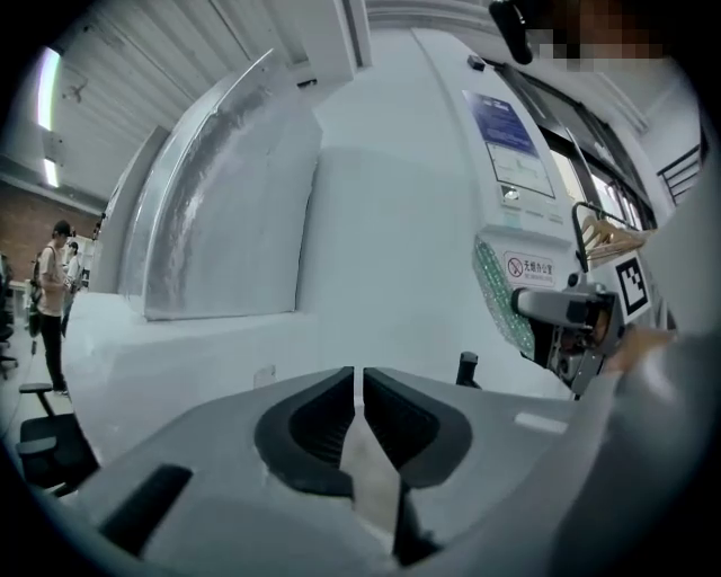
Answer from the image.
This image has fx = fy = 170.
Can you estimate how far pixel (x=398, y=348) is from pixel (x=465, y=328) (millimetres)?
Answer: 211 mm
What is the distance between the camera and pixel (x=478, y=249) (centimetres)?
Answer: 14.4 cm
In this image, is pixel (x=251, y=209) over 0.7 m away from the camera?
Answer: nope
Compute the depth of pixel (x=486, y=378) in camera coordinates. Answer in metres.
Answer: 0.426 m
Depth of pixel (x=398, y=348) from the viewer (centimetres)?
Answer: 46.8 cm
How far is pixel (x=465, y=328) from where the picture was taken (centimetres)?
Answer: 45.1 cm
